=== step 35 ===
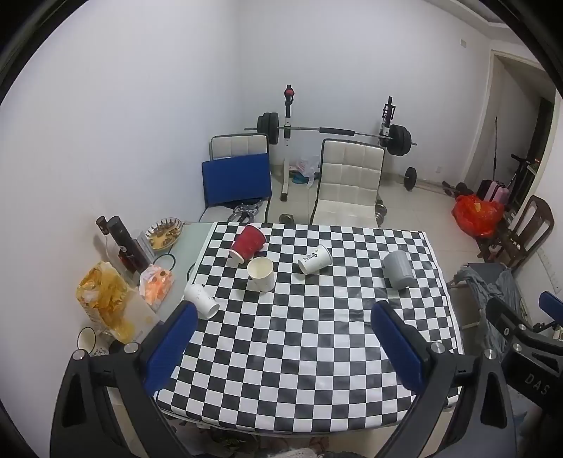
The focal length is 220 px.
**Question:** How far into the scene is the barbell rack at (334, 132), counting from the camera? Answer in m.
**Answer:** ~2.27m.

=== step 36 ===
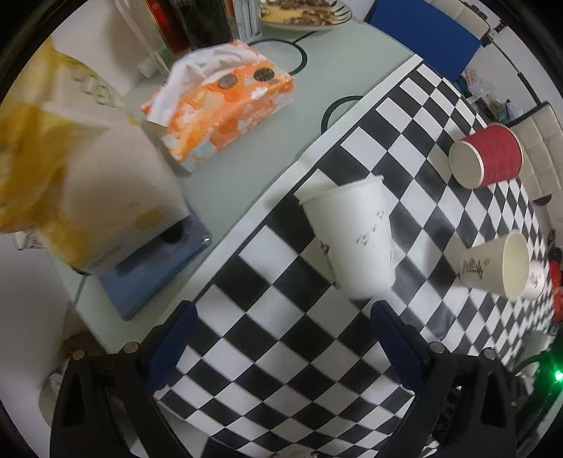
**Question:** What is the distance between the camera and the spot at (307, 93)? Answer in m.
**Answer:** ~0.22m.

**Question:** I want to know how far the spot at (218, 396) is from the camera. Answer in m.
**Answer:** ~0.18m.

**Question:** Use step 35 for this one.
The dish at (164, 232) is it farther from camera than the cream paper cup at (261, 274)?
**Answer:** Yes.

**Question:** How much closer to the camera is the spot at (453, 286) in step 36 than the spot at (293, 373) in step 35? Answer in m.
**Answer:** 0.30m.

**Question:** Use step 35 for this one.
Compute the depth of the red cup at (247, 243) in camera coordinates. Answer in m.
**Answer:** ~0.76m.

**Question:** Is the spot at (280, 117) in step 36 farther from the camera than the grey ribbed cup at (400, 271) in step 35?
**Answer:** No.

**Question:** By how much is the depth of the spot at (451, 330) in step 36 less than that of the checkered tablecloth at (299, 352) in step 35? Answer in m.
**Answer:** 0.34m.

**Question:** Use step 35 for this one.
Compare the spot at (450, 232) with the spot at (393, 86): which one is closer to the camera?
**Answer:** The spot at (393, 86).

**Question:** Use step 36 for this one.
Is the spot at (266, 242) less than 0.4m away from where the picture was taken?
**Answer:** Yes.

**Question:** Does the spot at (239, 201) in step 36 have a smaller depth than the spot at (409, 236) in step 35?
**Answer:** Yes.

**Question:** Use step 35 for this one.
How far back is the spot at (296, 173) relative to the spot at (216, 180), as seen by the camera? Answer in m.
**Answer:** ~1.33m.

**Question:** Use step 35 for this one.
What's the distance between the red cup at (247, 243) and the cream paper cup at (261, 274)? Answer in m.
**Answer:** ~0.14m.

